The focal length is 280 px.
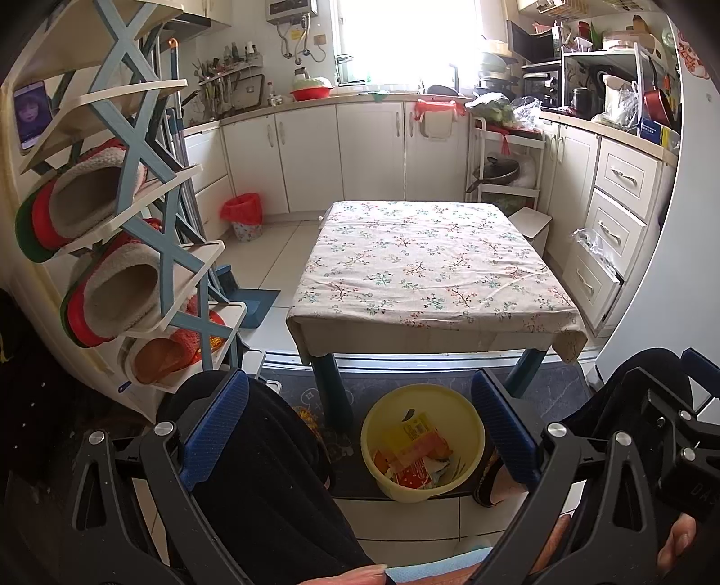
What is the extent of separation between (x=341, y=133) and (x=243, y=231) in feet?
2.696

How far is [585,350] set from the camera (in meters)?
0.773

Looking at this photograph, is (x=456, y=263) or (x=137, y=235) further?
(x=456, y=263)

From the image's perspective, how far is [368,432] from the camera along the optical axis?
441mm

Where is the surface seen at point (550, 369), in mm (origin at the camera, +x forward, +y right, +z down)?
(745, 649, 257)

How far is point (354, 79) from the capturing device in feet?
5.216

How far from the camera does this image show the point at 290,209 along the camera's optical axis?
1.708 m

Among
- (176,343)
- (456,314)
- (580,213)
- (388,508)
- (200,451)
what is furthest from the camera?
(580,213)

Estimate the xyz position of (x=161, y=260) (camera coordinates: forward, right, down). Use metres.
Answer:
(0.323, -0.282, -0.047)

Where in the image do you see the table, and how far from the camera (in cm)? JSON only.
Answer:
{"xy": [432, 266], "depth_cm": 51.4}

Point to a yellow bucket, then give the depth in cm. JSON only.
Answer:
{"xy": [423, 441], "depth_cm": 54.2}

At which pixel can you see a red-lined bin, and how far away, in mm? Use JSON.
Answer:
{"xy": [245, 216], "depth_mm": 1505}

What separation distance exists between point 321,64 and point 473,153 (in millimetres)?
1256

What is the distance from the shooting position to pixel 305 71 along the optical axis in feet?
4.674

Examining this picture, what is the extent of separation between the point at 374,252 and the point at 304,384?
0.480 metres

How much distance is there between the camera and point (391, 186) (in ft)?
5.091

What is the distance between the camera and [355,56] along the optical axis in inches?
57.97

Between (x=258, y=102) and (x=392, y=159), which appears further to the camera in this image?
(x=258, y=102)

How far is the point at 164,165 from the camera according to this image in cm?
29.8

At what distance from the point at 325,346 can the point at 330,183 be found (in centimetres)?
134.7
